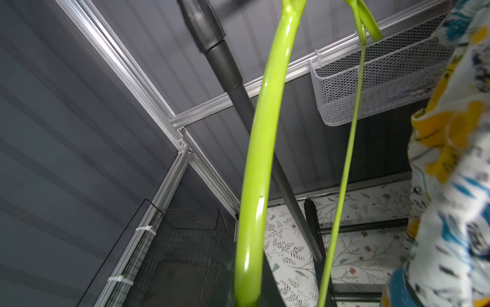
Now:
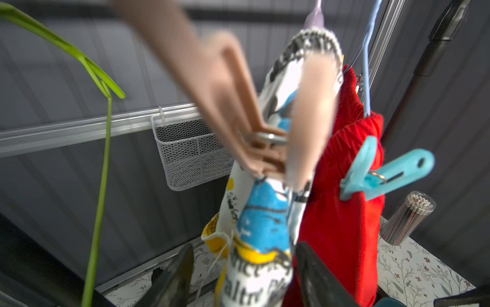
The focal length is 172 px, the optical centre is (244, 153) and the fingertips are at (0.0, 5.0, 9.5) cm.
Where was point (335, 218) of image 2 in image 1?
out of view
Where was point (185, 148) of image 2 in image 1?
[345, 81]
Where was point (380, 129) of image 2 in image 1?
out of view
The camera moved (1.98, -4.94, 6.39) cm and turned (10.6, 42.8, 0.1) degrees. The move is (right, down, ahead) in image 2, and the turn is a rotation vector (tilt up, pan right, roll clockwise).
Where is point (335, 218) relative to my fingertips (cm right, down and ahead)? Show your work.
Match in image 1: out of view, so can't triangulate
Depth ≈ 14.8 cm
Right of the camera ≈ 7.8 cm
Down from the camera ≈ 5.2 cm
From the fingertips = (right, down, depth) - fingertips = (7.8, 5.2, 14.8) - (0.0, 5.0, 9.5) = (7.8, 0.2, 5.3) cm
Would closing now pinch that exact spot? no
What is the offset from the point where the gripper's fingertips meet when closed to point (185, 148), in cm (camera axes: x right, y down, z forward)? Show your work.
Match in image 1: (345, 81)
Lens distortion: small, but non-square pixels can throw off triangulation
Depth ≈ 30.7 cm
Right of the camera = (x - centre x) * depth / focal length = (185 - 244) * 30.7 / 172 = -10.5 cm
Down from the camera = (y - centre y) * depth / focal length = (148 - 153) * 30.7 / 172 = -0.9 cm
From the fingertips = (right, down, depth) - fingertips = (-10.5, -0.9, 30.7) - (0.0, 5.0, 9.5) = (-10.5, -5.9, 21.2) cm
Would closing now pinch that exact spot? no
